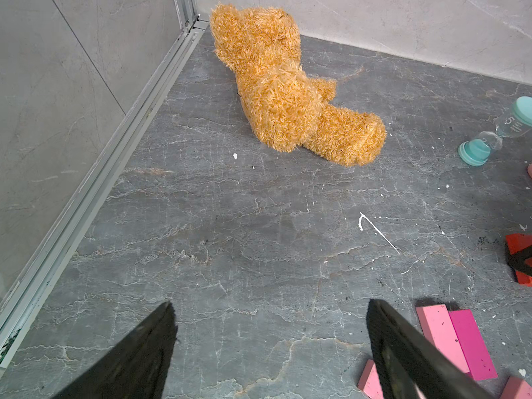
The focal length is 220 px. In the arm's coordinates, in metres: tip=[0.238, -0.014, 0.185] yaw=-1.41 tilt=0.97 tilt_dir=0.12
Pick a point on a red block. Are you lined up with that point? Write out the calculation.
Red block: at (519, 241)
Where the gripper would land if lowered straight down: (263, 320)
Error right in the image ≈ 0.330 m
Error up in the image ≈ 0.083 m
Image right, in the arm's axes = (cos(yaw), sin(yaw)) = (cos(-1.41), sin(-1.41)) = (0.160, -0.987)
Image up, in the arm's axes = (-sin(yaw), cos(yaw)) = (0.987, 0.160)
Move = error right × image right + error up × image up = 0.330 × (0.160, -0.987) + 0.083 × (0.987, 0.160) = (0.135, -0.312) m
New position = tip + move = (0.238, -0.014) + (0.135, -0.312) = (0.373, -0.326) m
Distance to move = √(0.135² + (-0.312)²) = 0.340 m
Lined up (within 0.02 m)? 0.340 ≥ 0.02, so no
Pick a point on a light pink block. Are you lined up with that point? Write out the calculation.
Light pink block: at (519, 384)
Where the gripper would land if lowered straight down: (263, 320)
Error right in the image ≈ 0.265 m
Error up in the image ≈ -0.055 m
Image right, in the arm's axes = (cos(yaw), sin(yaw)) = (cos(-1.41), sin(-1.41)) = (0.160, -0.987)
Image up, in the arm's axes = (-sin(yaw), cos(yaw)) = (0.987, 0.160)
Move = error right × image right + error up × image up = 0.265 × (0.160, -0.987) + (-0.055) × (0.987, 0.160) = (-0.012, -0.270) m
New position = tip + move = (0.238, -0.014) + (-0.012, -0.270) = (0.226, -0.284) m
Distance to move = √((-0.012)² + (-0.270)²) = 0.270 m
Lined up (within 0.02 m)? 0.270 ≥ 0.02, so no
